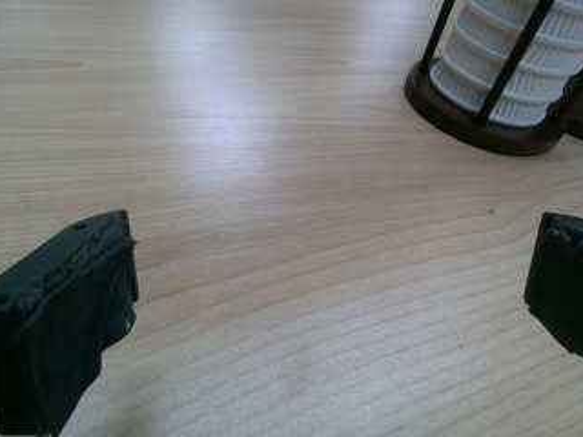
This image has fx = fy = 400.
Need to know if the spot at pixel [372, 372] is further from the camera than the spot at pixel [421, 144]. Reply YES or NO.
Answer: NO.
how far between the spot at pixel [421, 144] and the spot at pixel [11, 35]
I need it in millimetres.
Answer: Approx. 244 millimetres.
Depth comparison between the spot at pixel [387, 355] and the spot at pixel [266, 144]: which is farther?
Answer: The spot at pixel [266, 144].
